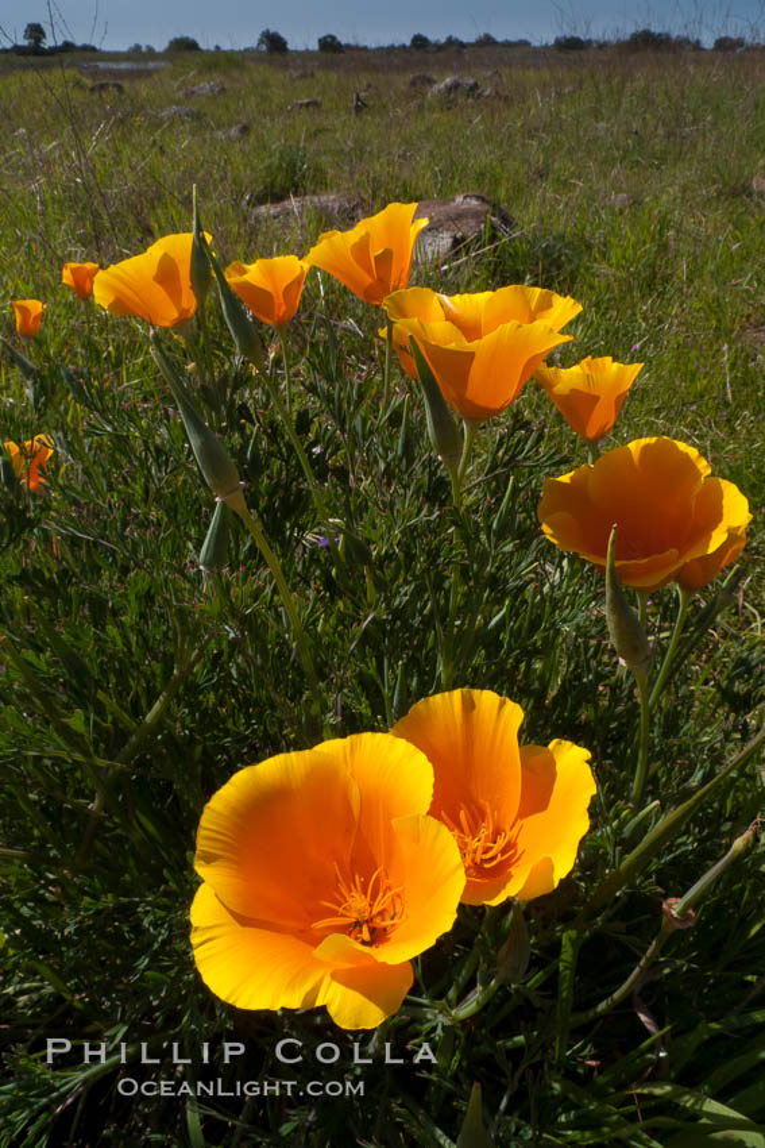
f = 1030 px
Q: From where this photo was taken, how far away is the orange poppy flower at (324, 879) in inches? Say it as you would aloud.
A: Ten inches.
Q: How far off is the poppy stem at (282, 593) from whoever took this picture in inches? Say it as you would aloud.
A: Ten inches.
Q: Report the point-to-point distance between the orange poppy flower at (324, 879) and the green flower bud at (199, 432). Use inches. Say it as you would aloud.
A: Four inches.
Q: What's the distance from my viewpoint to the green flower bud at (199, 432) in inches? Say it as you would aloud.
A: Ten inches.
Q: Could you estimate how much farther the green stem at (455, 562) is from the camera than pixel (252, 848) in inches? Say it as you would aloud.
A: Three inches.
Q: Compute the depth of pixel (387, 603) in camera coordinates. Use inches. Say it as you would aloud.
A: Twelve inches.
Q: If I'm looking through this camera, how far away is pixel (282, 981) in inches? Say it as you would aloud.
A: Eight inches.
